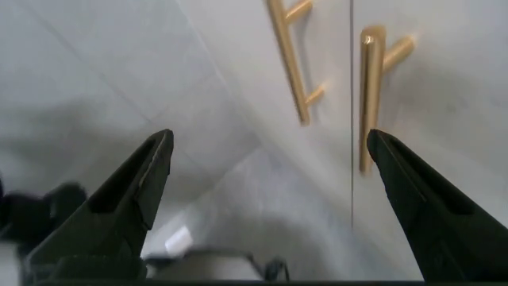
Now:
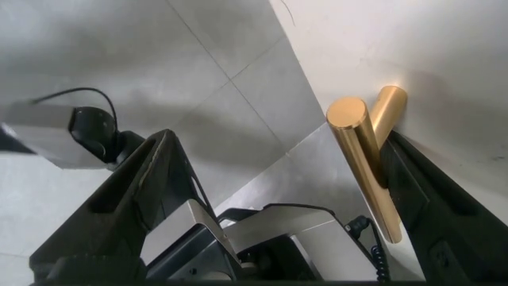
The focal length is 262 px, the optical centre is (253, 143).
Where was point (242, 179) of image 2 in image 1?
[169, 212]
